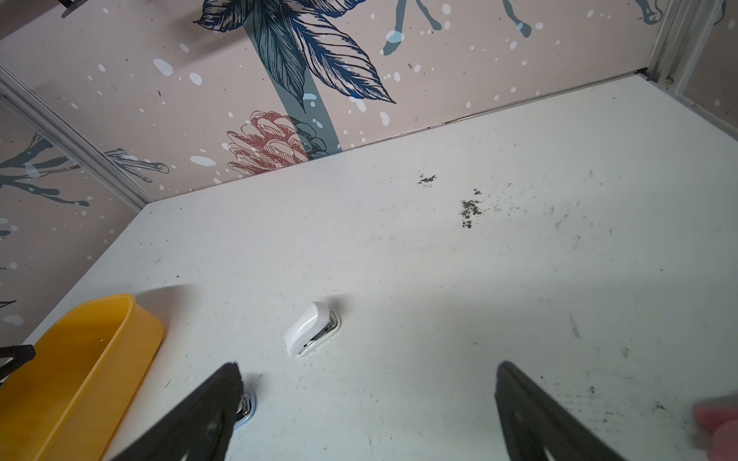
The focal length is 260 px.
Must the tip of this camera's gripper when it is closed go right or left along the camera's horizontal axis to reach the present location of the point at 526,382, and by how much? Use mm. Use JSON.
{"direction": "right", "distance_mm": 50}

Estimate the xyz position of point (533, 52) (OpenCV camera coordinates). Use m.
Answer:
(0.278, -0.273, 0.434)

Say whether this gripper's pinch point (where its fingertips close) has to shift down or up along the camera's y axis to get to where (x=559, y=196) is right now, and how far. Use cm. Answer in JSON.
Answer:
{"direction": "up", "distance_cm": 8.4}

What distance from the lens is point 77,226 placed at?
0.639 metres

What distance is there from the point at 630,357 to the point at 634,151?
24.7 cm

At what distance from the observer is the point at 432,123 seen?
0.535m

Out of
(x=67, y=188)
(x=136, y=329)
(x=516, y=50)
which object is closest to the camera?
(x=136, y=329)

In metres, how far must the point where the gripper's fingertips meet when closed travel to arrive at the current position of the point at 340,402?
0.188

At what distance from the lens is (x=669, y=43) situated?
0.391 meters

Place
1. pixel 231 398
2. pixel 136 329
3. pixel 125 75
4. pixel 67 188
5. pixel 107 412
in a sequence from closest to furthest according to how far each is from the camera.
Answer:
pixel 231 398
pixel 107 412
pixel 136 329
pixel 125 75
pixel 67 188

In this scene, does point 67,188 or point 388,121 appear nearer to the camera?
point 388,121

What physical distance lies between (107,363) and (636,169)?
65.6cm

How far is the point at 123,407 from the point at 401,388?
0.345 meters

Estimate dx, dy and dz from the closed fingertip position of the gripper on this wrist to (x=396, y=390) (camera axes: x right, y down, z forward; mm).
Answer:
(27, 91, 144)

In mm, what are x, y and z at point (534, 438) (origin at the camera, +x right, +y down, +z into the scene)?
(49, 58, 75)

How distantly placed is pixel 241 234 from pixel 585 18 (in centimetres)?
65.2

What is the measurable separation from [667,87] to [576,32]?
170 mm

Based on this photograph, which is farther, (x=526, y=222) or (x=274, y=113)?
(x=274, y=113)

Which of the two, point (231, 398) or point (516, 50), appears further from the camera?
point (516, 50)

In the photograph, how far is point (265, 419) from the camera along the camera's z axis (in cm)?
25.9

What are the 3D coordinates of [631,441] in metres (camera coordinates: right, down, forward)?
(0.177, 0.136, 0.174)

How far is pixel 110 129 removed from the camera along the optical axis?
0.627 m

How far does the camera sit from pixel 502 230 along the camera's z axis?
307 mm

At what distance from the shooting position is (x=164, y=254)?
0.523 m

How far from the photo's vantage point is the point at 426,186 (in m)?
0.398

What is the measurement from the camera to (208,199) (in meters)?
0.618

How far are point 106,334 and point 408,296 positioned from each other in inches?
19.20
